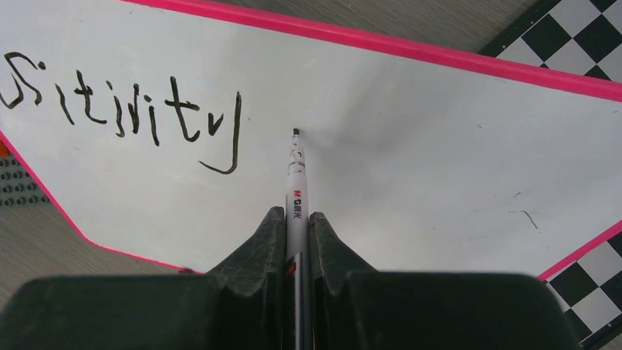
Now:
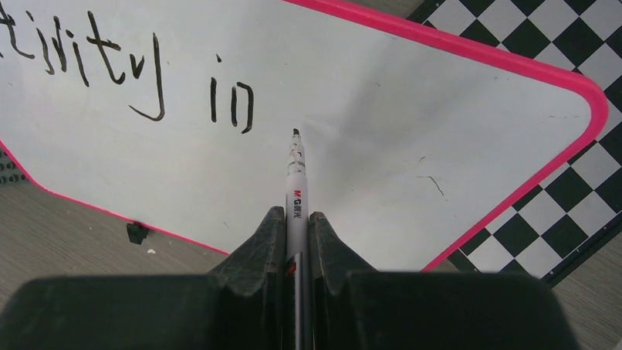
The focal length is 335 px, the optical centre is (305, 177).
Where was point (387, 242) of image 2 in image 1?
hidden
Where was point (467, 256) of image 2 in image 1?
hidden
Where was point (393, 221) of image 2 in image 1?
hidden
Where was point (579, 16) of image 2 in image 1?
out of view
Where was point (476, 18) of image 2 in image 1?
[543, 62]
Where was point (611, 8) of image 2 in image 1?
out of view
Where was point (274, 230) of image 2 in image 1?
on the gripper
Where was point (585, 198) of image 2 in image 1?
out of view
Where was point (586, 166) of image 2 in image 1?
out of view
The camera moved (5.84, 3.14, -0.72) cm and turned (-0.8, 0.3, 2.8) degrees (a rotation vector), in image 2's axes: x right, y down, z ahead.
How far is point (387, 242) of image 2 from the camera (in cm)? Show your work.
In image 1: hidden, so can't triangulate
Estimated depth ≈ 25.2 cm
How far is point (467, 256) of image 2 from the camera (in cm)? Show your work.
In image 1: hidden, so can't triangulate
Estimated depth ≈ 36.5 cm
